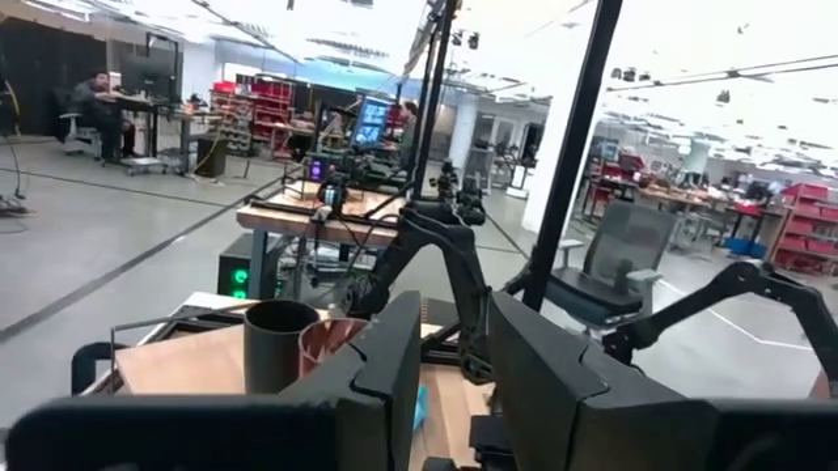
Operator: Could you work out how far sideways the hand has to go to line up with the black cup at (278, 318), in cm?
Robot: Left 16.9 centimeters.
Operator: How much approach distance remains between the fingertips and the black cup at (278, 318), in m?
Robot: 0.311 meters.
